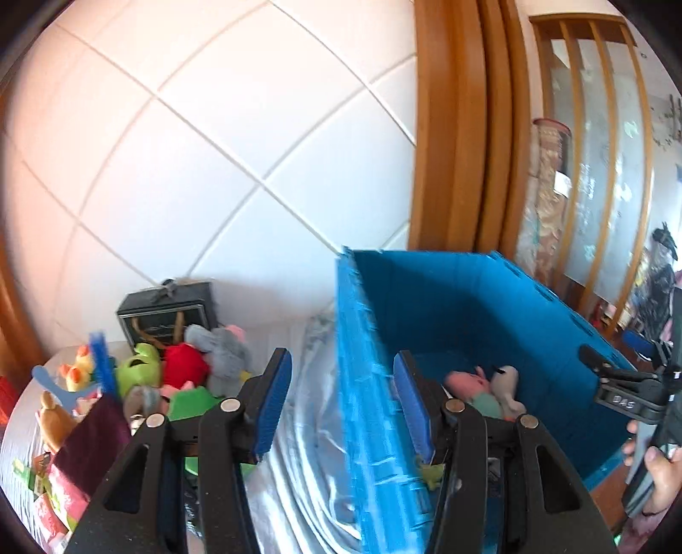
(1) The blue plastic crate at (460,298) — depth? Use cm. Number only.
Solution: 60.5
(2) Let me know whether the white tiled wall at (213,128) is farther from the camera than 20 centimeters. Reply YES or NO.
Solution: YES
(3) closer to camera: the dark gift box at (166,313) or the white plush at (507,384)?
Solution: white plush
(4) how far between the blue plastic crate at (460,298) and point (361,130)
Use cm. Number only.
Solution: 52.4
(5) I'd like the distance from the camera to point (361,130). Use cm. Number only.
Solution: 63.2
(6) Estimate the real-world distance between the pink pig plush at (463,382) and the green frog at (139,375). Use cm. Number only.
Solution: 65.0
